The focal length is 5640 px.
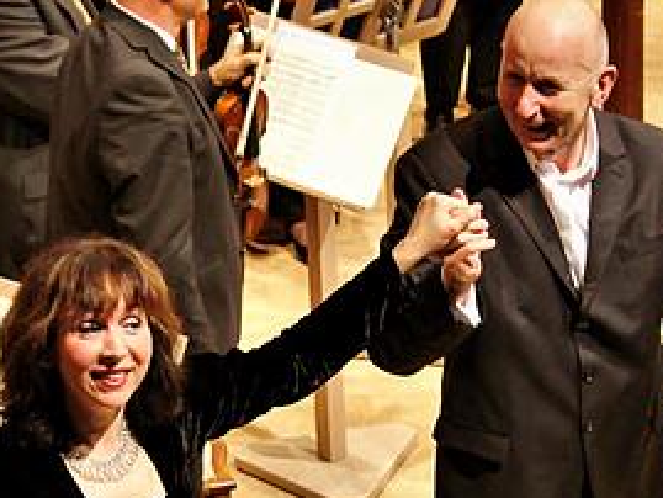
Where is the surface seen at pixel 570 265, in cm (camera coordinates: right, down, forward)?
(34, 2, 806)

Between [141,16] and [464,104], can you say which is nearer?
[141,16]

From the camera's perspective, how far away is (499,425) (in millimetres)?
8118

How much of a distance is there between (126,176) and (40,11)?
1283 mm

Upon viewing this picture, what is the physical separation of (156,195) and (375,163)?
1405 mm

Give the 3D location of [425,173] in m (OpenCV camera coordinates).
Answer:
(0.14, -0.11, 8.14)

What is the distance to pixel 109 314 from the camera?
681 centimetres

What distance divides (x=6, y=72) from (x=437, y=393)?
2387 mm

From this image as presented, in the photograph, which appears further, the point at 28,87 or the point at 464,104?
the point at 464,104

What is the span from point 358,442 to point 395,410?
32 cm

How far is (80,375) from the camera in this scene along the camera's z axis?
6.85m

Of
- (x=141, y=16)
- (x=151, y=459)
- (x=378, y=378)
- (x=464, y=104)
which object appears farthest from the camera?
(x=464, y=104)

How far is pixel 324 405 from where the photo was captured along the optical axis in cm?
1155

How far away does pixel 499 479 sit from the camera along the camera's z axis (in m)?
8.14

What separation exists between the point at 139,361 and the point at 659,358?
1.54 meters

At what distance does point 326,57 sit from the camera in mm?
10482

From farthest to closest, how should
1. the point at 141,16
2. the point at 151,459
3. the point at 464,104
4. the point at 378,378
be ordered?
1. the point at 464,104
2. the point at 378,378
3. the point at 141,16
4. the point at 151,459

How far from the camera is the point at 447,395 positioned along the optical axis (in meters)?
8.23

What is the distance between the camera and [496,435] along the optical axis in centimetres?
812

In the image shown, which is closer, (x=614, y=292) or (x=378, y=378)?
(x=614, y=292)

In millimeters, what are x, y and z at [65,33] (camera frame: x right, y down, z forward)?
(-483, -392, 10224)

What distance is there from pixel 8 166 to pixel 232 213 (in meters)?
0.99

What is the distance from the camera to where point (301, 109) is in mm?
10467
